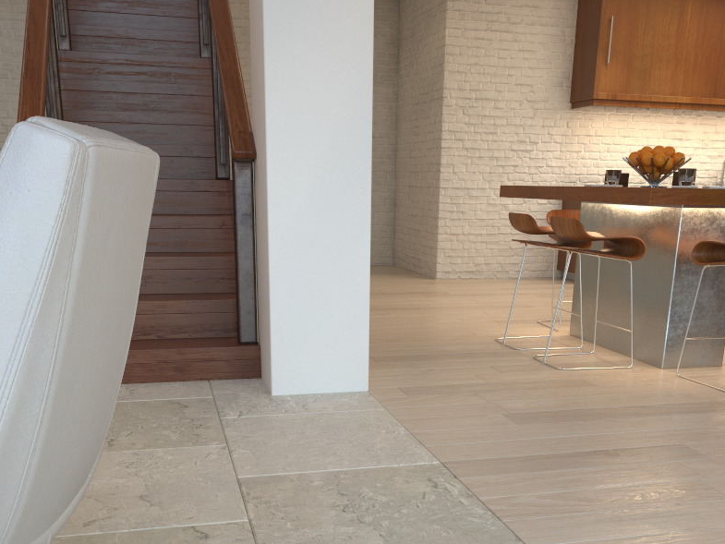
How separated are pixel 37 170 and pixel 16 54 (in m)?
8.21

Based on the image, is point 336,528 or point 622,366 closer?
point 336,528

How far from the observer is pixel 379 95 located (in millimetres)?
9519

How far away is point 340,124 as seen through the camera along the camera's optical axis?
353 cm

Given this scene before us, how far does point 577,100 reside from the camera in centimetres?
826

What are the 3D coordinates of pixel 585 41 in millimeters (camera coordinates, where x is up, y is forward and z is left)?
(2130, 8156, -2104)

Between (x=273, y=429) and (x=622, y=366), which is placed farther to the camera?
(x=622, y=366)

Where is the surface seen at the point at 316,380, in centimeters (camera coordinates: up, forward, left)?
(-48, 361, 21)

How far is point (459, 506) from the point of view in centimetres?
230

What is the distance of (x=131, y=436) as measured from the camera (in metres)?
2.95

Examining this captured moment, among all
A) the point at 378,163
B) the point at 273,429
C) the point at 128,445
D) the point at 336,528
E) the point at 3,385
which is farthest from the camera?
the point at 378,163

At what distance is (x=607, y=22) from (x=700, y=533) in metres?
6.66

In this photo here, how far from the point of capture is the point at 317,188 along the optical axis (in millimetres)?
3532

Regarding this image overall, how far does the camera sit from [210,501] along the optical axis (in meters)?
2.32

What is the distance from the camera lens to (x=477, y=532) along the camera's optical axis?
6.94 ft

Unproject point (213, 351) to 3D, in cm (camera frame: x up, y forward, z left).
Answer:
(-38, 384, 71)

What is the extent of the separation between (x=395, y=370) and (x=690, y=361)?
1.59 metres

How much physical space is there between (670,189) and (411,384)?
146 centimetres

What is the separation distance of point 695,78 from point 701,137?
30.0 inches

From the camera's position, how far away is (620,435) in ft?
9.96

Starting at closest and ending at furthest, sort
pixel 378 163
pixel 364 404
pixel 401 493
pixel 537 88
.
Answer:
pixel 401 493
pixel 364 404
pixel 537 88
pixel 378 163

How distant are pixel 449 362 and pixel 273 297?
122cm

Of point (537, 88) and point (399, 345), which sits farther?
point (537, 88)
